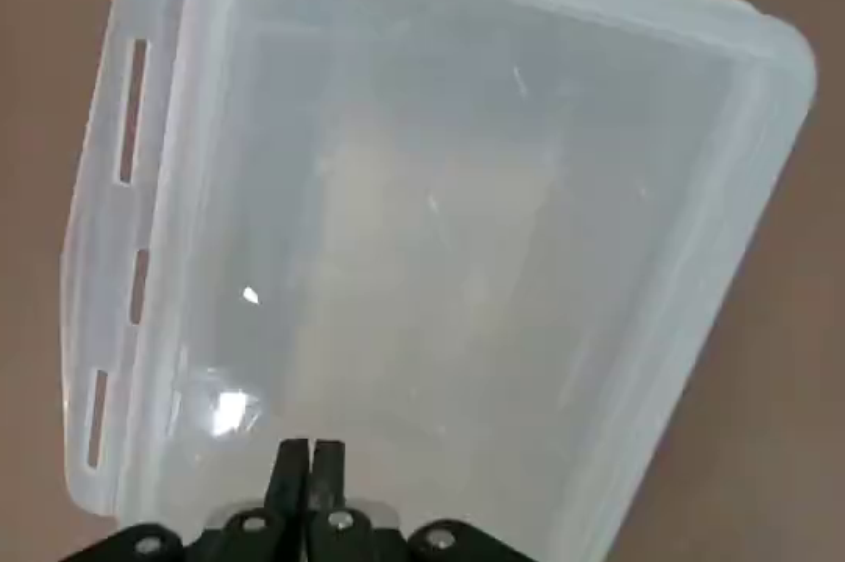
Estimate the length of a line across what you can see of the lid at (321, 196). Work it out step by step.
Real span ≈ 28.7 cm
Opposite edges: (81, 167), (743, 248)
Span in the image = √((743 − 81)² + (248 − 167)²) = 667 px
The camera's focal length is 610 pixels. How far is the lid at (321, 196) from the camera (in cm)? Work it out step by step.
Depth = focal length × real span / span in the image = 610 × 28.7 / 667 = 26.2 cm
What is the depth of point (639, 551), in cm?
33.3
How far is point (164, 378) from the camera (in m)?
0.265
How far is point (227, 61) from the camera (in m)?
0.204
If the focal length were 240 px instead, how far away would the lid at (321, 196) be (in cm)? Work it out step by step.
Depth = focal length × real span / span in the image = 240 × 28.7 / 667 = 10.3 cm
